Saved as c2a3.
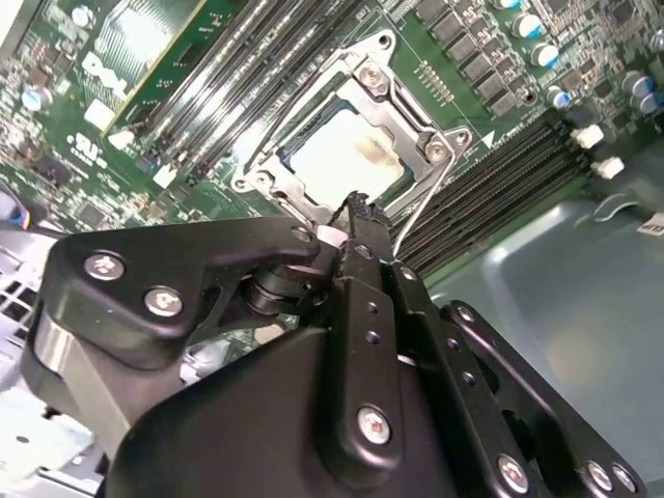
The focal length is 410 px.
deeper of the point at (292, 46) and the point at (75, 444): the point at (75, 444)
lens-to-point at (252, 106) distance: 18 centimetres
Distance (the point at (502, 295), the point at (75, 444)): 22 centimetres
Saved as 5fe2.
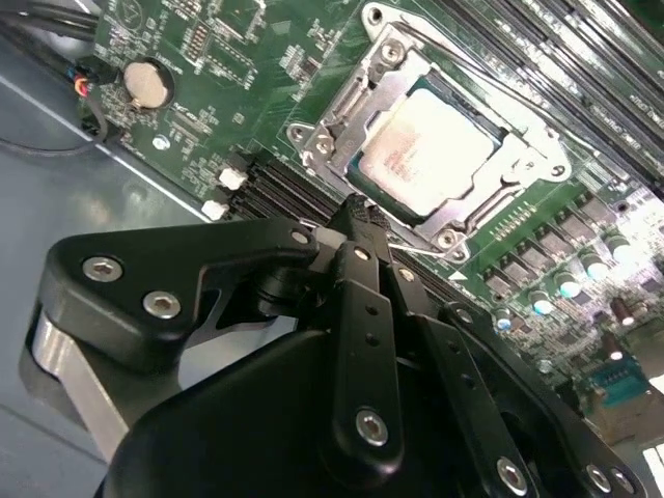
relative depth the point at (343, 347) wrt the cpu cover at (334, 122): -9 centimetres
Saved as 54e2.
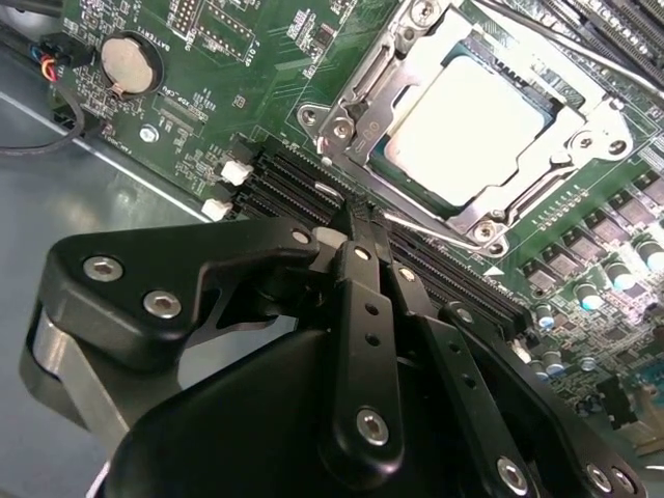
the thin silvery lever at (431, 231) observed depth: 17 centimetres
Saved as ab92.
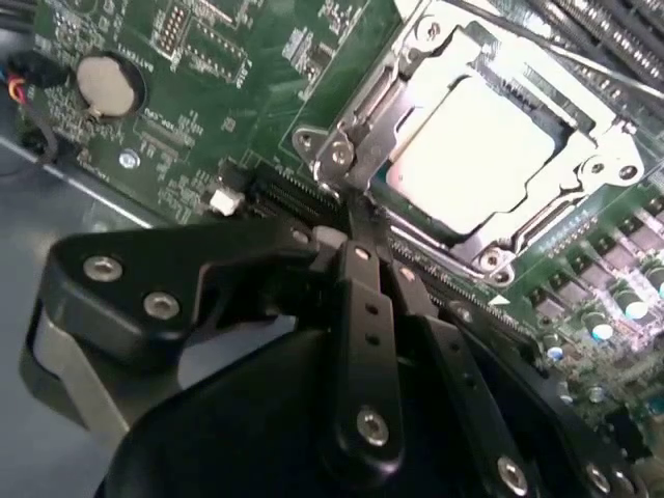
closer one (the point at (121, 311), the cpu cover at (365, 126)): the point at (121, 311)
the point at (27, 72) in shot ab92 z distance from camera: 13 centimetres
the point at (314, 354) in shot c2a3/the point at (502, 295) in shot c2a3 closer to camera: the point at (314, 354) in shot c2a3
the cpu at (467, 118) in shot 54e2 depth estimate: 14 centimetres
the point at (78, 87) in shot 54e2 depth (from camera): 17 centimetres
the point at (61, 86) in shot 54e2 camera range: 15 centimetres
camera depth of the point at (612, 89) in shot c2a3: 18 centimetres
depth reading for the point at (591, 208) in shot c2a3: 20 centimetres
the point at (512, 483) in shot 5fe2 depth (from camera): 6 centimetres
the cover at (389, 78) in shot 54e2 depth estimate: 14 centimetres
